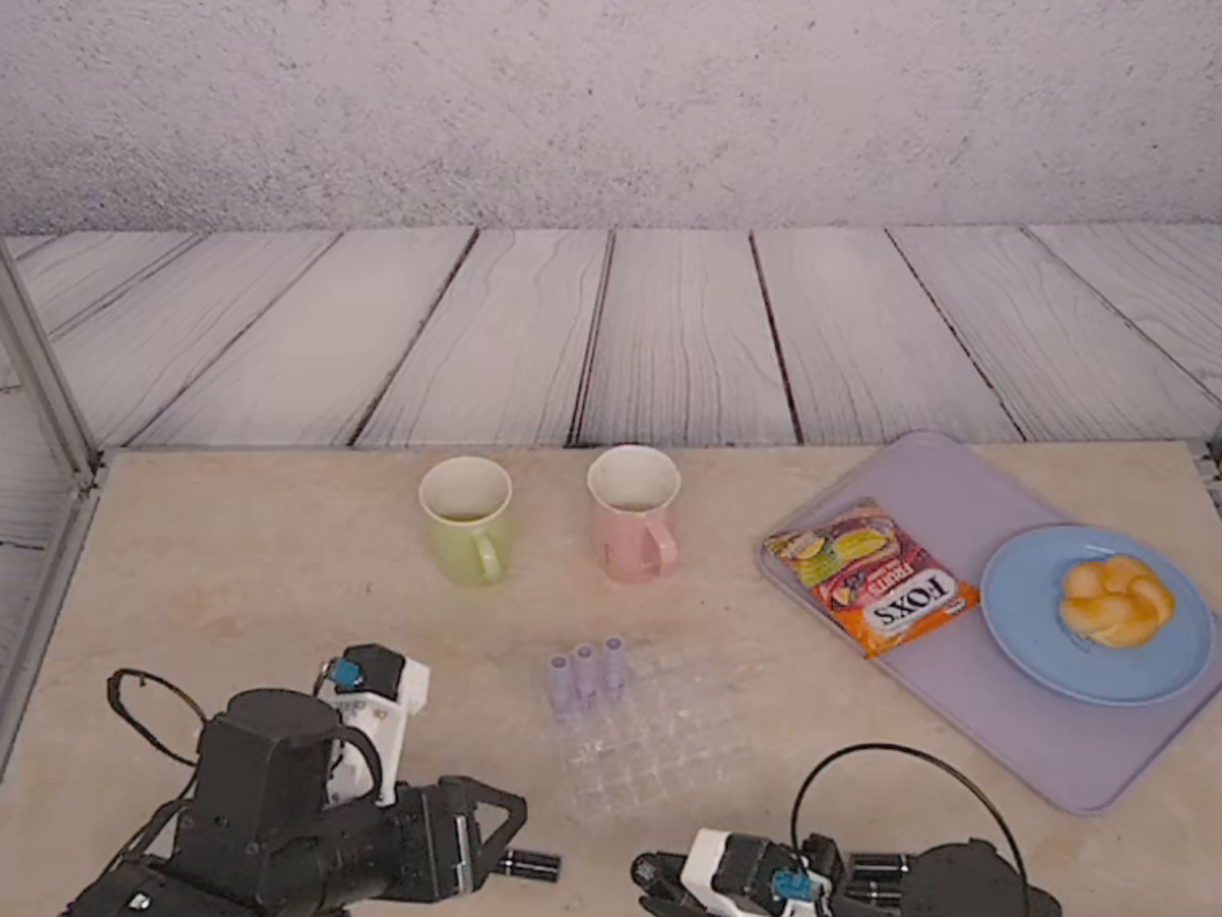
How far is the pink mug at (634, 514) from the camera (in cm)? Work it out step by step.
Physical span ≈ 12.8 cm
Edge pixels: (634, 443), (634, 586)
Apparent span = 586 − 443 = 143 px
Focal length ≈ 1220 px
Depth = focal length × physical span ÷ apparent span = 1220 × 12.8 ÷ 143 = 109.2 cm
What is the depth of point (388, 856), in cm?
68.0
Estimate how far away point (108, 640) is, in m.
1.099
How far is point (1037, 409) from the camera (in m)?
1.242
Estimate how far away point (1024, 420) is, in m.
1.249
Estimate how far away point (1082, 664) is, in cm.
105.3
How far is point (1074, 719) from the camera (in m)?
1.018
